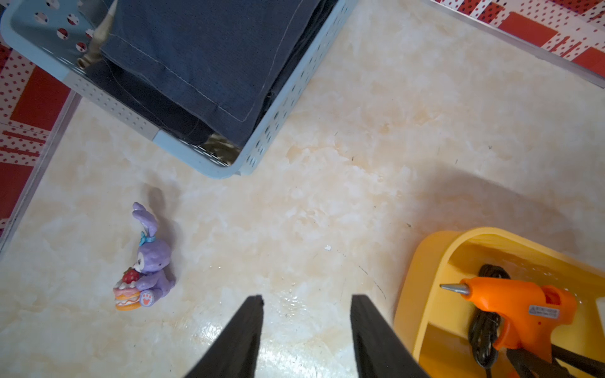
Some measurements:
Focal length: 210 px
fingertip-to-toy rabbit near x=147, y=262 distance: 184 mm
